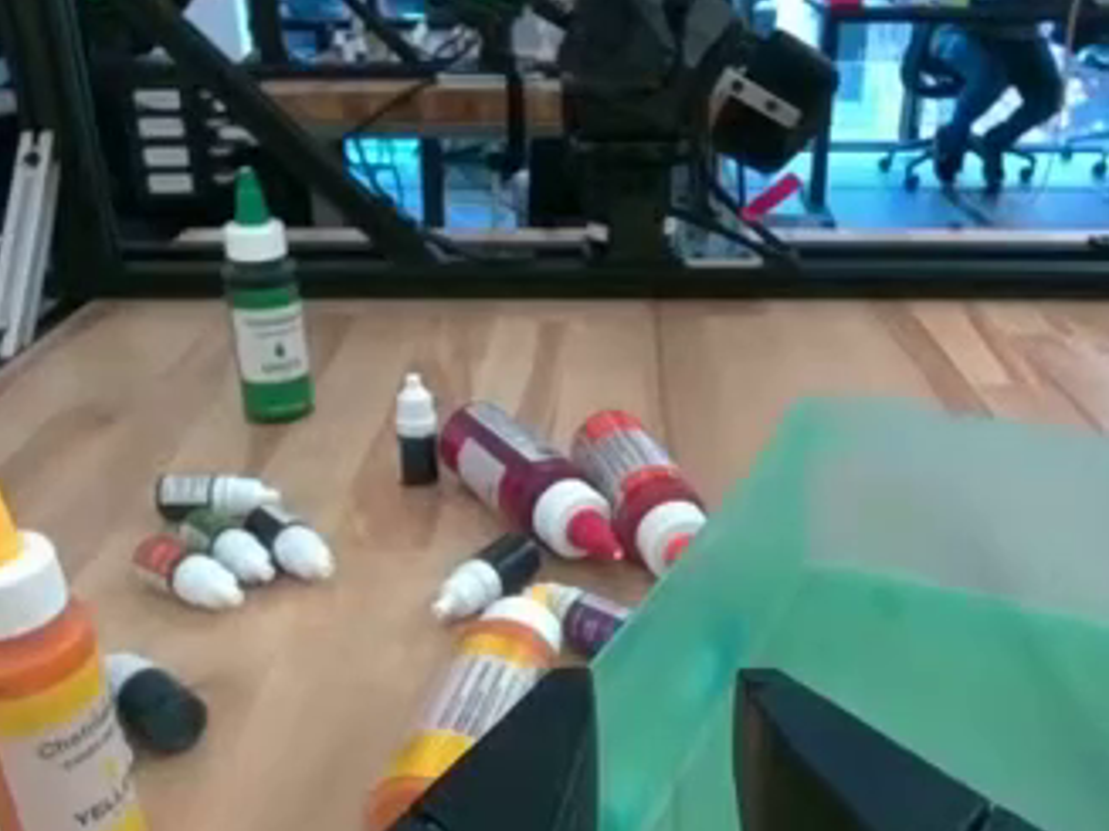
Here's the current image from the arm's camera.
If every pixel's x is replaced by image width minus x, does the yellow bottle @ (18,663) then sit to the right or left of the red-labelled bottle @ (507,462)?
right
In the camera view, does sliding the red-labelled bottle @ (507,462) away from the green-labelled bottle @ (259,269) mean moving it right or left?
right
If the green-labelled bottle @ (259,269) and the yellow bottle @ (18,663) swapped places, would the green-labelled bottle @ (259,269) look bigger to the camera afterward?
yes
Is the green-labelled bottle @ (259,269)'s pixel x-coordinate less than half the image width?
yes
